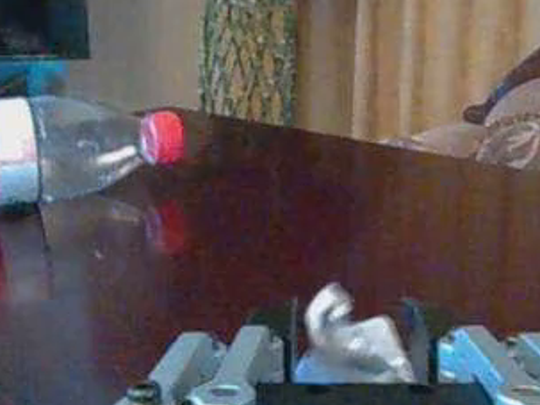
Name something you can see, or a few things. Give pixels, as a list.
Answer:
- small white crumpled scrap (344, 336)

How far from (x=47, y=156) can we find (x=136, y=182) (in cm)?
7.2

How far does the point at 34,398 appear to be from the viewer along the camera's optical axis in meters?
0.23

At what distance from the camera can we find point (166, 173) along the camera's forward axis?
48.8cm

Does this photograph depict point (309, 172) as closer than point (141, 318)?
No

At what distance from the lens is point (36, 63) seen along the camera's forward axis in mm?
2529

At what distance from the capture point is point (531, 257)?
1.072 feet

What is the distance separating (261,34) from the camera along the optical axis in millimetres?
2047

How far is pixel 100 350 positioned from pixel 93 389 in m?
0.03

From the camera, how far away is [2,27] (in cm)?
221.7

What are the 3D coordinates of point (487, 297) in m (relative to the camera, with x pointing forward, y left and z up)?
(0.290, -0.092, -0.040)

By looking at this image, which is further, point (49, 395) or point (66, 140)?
point (66, 140)

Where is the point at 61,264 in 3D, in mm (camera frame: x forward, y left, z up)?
(340, 98, -29)

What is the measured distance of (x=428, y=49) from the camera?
2.41 metres

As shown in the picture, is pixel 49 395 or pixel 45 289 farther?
pixel 45 289

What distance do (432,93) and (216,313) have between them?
2282 mm

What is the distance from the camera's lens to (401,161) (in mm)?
502

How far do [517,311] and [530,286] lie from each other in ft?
0.08
